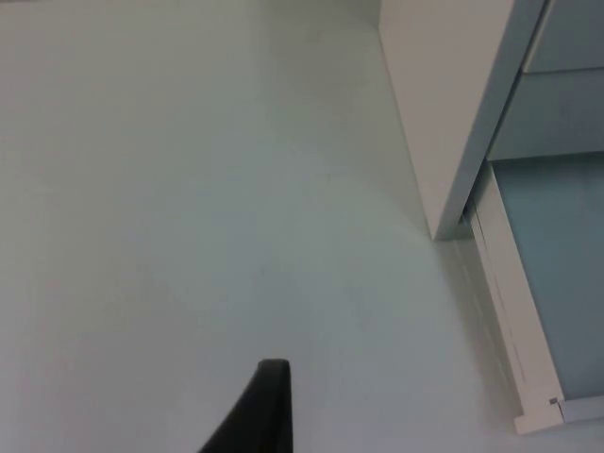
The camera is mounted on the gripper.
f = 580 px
(1) Say the depth of the white table at (189,189). Use centimeters. Use a full sentence.
Solution: The range from the camera to the white table at (189,189) is 48.6 cm.
(2) Compare the depth of the surface at (60,162) and the surface at (513,132); which is closer to the camera? Use a full sentence.
Solution: In the comparison between the surface at (60,162) and the surface at (513,132), the closer to the camera is the surface at (513,132).
(3) Which is farther out, the surface at (201,130) or the surface at (524,25)? Use a full sentence.
Solution: Of the surface at (201,130) and the surface at (524,25), the more distant from the viewpoint is the surface at (201,130).
(4) I'd like the distance from the camera to the surface at (329,148). Use centimeters. Use a full sentence.
Solution: The image puts the surface at (329,148) at a depth of 50.9 cm.
(5) Does the camera see the surface at (479,70) at a greater distance than the surface at (238,174)? True or false?
Solution: False
(6) how far is it the surface at (201,130) to the white table at (189,189)
Use centimeters. Use a full sentence.
Solution: The actual distance between the surface at (201,130) and the white table at (189,189) is close to 6.6 cm.
